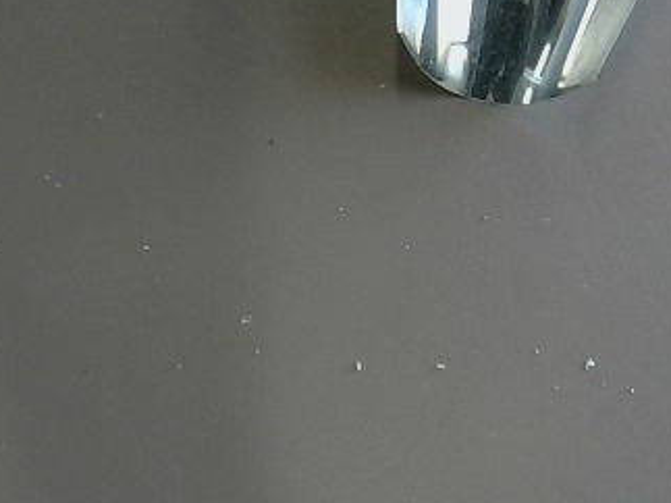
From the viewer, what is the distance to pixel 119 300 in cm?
34.0

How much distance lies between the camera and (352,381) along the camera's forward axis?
338mm

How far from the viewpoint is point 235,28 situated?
33.5 centimetres

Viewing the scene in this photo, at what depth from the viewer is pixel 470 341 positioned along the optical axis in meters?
0.34

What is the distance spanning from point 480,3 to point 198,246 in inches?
4.96

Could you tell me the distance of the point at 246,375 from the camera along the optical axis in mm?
339

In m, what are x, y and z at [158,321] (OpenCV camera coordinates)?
(-0.062, 0.025, 0.339)

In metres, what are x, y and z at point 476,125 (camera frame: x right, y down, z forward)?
(0.049, -0.043, 0.333)

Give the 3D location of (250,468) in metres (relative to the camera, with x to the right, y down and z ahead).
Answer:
(-0.030, 0.077, 0.340)

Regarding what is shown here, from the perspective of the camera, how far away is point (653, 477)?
13.18 inches

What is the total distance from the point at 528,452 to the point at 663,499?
5.1 cm

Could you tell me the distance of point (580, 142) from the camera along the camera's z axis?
1.089 feet

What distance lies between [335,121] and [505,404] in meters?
0.12

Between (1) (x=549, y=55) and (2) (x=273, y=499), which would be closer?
(1) (x=549, y=55)

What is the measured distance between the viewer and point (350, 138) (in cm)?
33.5

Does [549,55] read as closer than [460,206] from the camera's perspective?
Yes

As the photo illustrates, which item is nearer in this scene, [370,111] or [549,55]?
[549,55]

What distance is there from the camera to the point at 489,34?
1.038 feet

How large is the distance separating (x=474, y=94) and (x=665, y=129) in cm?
6.8

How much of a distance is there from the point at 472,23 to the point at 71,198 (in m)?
0.15

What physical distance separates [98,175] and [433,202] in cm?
11.7
